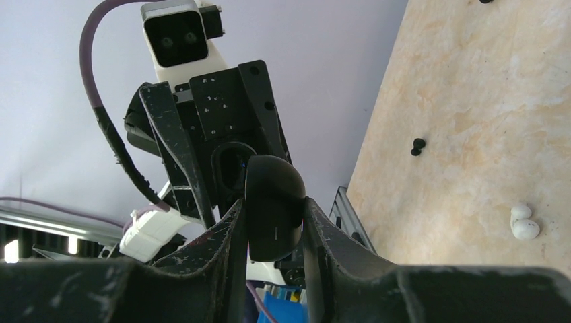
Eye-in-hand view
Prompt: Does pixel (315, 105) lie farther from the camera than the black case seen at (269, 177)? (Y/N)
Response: Y

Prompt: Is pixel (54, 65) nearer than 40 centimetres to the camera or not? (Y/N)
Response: N

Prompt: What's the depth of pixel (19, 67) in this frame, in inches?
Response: 26.9 inches

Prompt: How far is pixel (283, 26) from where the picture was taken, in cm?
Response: 65.8 centimetres

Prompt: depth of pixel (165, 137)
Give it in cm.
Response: 19.4 centimetres

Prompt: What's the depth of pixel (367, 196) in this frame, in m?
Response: 0.586 metres

